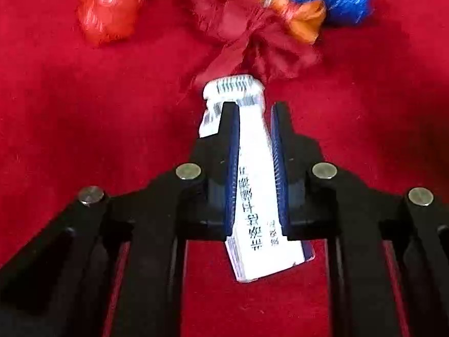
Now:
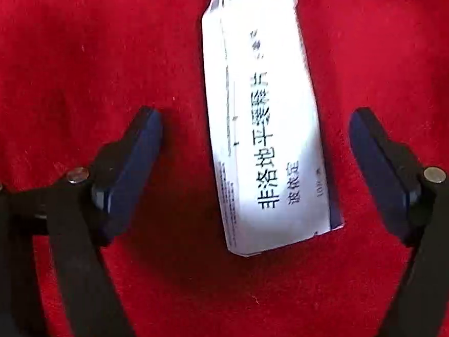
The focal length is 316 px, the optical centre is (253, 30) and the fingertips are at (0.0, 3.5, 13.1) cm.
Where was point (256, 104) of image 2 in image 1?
[242, 187]
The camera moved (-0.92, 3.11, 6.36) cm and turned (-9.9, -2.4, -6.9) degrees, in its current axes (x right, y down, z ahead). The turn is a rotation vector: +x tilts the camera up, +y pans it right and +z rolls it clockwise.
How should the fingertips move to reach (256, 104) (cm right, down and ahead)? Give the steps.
Same point in image 1: (242, 187)
Lens distortion: too large to triangulate
Estimated depth ≈ 11.0 cm
Right of the camera = (x - centre x) * depth / focal length = (256 - 253) * 11.0 / 316 = 0.1 cm
Down from the camera = (y - centre y) * depth / focal length = (104 - 30) * 11.0 / 316 = 2.6 cm
From the fingertips = (right, down, depth) - fingertips = (0.1, 2.6, 11.0) - (0.0, 3.5, 13.1) = (0.1, -0.9, -2.1) cm
Is that point where the fingertips would close? maybe
